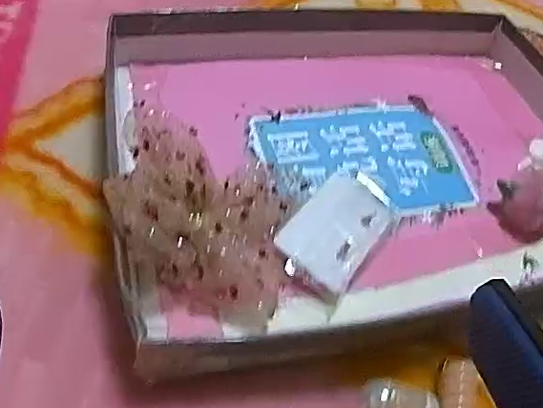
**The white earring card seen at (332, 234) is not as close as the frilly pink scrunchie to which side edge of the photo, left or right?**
left

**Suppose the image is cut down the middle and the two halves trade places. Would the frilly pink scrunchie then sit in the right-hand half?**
yes

